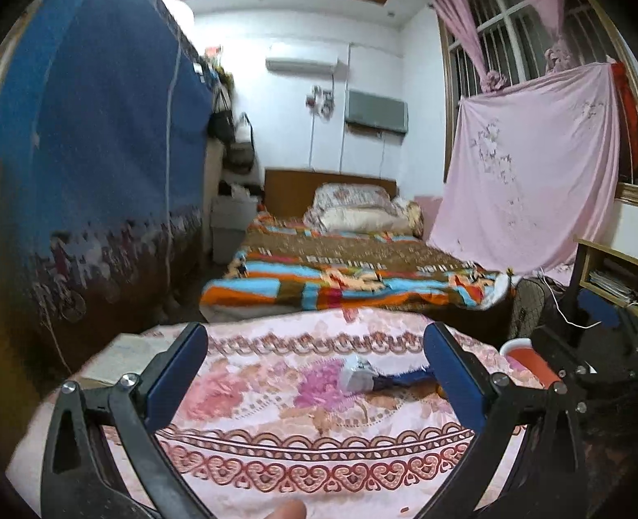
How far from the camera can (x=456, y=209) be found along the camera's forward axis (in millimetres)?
1635

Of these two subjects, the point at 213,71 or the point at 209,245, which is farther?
the point at 209,245

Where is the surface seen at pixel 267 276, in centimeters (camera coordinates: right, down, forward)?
(-17.3, 5.7, 83.0)

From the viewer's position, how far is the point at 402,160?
256.8cm

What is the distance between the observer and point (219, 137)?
1.707m

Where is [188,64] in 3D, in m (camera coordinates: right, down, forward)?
(-0.734, -1.106, 0.967)

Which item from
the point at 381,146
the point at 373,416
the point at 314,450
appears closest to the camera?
the point at 314,450

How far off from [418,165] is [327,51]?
161.9cm

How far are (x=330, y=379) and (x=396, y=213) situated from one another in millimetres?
2116

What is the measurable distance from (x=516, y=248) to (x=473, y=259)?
0.347 meters

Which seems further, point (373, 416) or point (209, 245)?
point (209, 245)

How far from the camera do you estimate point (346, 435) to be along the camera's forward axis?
178 millimetres

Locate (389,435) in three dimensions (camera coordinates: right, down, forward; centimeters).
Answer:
(6.3, 15.6, 17.7)

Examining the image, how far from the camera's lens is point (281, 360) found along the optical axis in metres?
0.276

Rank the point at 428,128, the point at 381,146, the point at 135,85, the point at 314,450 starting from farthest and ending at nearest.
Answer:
the point at 381,146 → the point at 428,128 → the point at 135,85 → the point at 314,450

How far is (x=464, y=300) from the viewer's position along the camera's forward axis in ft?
2.475

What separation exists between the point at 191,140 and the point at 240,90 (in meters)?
1.449

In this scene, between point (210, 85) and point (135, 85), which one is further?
point (210, 85)

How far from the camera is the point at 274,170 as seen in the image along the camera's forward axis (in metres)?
2.412

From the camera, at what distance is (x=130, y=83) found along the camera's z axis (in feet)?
1.771

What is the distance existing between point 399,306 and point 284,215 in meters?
1.945

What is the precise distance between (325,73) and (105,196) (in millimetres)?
2624

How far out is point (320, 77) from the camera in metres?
2.261
